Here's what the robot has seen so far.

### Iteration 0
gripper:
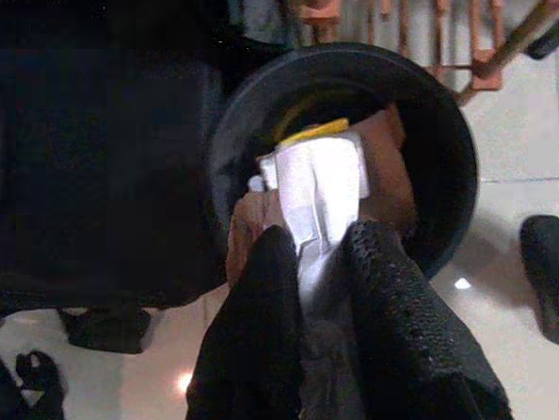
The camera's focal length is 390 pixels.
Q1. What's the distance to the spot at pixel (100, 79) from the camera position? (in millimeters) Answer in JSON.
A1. {"estimate_mm": 403}

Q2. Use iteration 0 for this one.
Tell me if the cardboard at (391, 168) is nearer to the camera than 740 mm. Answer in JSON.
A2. {"estimate": true}

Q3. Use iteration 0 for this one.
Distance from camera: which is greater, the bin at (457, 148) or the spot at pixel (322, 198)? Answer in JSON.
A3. {"estimate": "bin at (457, 148)"}


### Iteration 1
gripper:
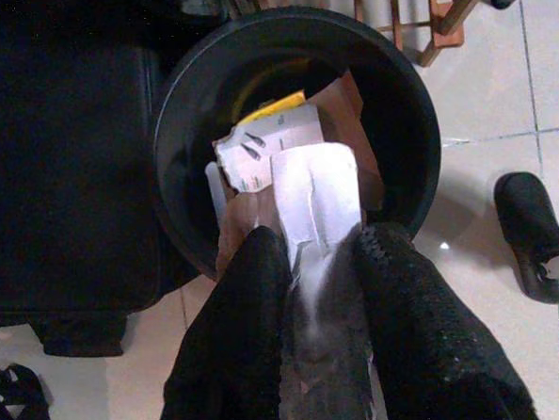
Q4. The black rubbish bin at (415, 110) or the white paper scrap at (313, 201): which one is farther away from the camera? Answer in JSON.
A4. {"estimate": "black rubbish bin"}

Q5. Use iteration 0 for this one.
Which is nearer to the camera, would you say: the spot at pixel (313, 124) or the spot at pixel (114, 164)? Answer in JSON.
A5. {"estimate": "spot at pixel (114, 164)"}

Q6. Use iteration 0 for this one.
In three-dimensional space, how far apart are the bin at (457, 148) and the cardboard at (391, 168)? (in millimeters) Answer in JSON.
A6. {"estimate_mm": 83}

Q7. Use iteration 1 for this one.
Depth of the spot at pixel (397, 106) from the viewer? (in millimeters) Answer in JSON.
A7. {"estimate_mm": 360}

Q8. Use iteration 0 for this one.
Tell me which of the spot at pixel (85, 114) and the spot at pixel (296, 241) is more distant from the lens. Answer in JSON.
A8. {"estimate": "spot at pixel (85, 114)"}

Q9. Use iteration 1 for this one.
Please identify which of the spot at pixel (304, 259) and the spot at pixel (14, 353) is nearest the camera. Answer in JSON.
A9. {"estimate": "spot at pixel (304, 259)"}

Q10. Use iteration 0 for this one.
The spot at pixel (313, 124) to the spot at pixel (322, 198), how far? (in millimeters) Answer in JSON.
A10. {"estimate_mm": 390}

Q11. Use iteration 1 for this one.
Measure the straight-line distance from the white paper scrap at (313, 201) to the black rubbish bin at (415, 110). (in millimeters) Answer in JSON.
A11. {"estimate_mm": 281}

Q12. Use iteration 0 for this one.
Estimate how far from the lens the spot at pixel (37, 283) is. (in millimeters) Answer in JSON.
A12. {"estimate_mm": 415}

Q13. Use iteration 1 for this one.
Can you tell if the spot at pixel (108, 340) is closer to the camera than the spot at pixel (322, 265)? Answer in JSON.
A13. {"estimate": false}

